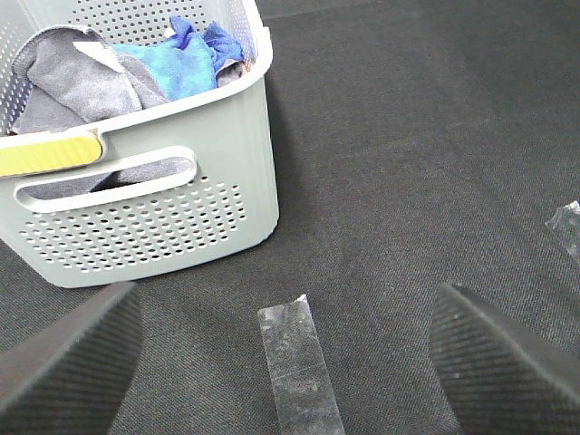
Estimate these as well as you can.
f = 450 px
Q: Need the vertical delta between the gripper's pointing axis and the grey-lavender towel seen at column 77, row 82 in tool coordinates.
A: 24 millimeters up.
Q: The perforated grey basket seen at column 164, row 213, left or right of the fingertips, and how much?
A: 92 millimeters left.
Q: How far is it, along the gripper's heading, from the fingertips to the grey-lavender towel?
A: Around 328 millimeters.
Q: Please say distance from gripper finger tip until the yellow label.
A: Around 214 millimeters.
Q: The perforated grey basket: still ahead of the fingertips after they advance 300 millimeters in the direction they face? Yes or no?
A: No.
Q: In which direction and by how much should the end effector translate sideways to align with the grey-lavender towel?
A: 190 millimeters left.
